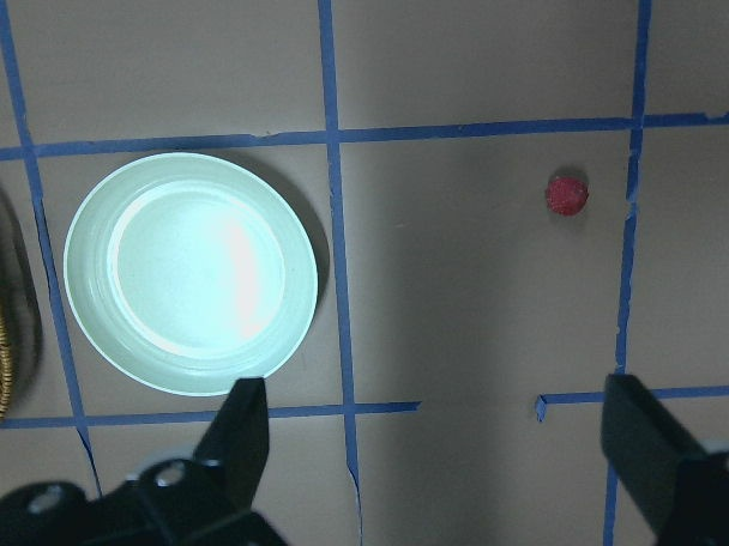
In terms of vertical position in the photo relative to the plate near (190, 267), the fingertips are further down.
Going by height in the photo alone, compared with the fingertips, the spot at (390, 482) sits lower.
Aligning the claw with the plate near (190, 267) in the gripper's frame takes 18.5 centimeters to the left and 3.3 centimeters down.
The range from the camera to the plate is 46.0 centimeters.
